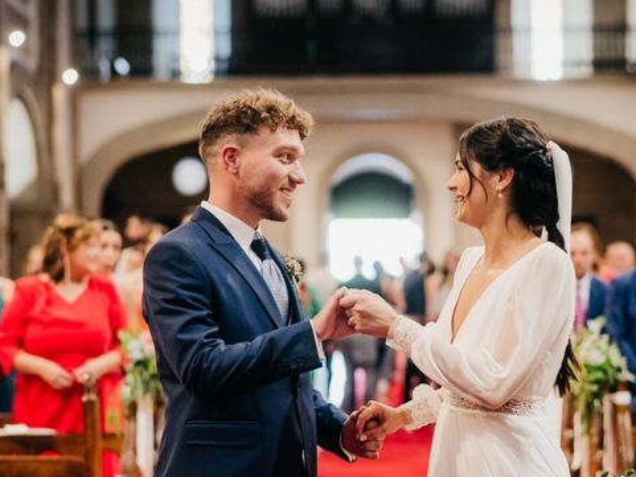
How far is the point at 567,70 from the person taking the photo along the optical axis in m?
19.1

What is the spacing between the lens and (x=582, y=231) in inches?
273

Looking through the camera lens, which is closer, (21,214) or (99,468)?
(99,468)

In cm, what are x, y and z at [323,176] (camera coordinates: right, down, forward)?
(8, -95, 1861)

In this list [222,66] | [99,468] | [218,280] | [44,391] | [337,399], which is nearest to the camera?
[218,280]

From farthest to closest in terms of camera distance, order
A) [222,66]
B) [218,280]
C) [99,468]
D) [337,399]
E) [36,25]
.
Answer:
1. [222,66]
2. [36,25]
3. [337,399]
4. [99,468]
5. [218,280]

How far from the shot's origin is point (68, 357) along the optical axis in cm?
576

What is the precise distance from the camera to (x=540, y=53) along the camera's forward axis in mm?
19097

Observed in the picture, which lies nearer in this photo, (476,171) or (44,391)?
(476,171)

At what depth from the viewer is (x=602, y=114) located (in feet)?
54.7

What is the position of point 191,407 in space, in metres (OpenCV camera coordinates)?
(-0.27, 0.36, 2.60)

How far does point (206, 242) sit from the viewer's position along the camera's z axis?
8.81 ft

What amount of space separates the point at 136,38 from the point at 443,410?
56.8 feet

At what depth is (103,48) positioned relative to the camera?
739 inches

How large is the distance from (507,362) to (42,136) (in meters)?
14.1

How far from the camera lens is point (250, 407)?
261 centimetres

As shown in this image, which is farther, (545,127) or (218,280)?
(545,127)

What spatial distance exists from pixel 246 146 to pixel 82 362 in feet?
10.9

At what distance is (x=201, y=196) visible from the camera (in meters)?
19.1

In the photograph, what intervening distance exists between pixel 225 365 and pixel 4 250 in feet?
40.5

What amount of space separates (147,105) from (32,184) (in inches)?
75.5

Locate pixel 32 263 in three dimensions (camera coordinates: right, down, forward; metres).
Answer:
(-2.02, 0.18, 8.65)

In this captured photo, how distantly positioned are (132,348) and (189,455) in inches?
131
